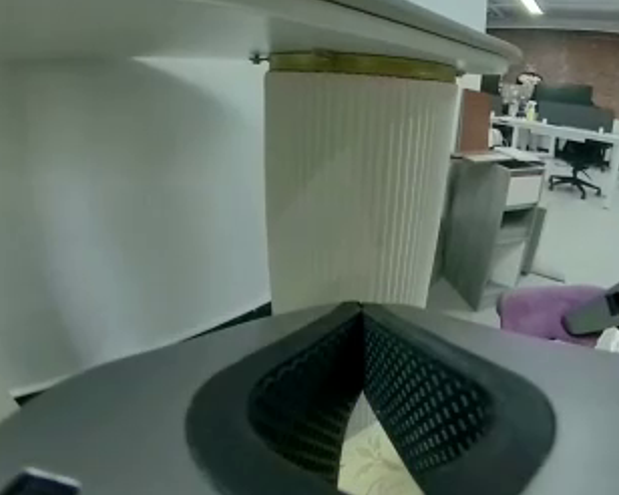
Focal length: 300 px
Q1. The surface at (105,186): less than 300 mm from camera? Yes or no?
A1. No.

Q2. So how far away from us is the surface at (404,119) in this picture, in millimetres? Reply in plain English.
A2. From the viewpoint of this photo, the surface at (404,119) is 296 mm away.

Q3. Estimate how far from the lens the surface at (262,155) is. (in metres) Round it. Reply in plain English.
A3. The distance between the lens and the surface at (262,155) is 0.70 m.

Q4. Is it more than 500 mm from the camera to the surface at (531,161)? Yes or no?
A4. Yes.

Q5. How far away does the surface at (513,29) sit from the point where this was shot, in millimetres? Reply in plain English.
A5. The distance from the camera to the surface at (513,29) is 3838 mm.

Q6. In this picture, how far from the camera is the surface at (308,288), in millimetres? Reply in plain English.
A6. From where the picture was taken, the surface at (308,288) is about 441 mm away.

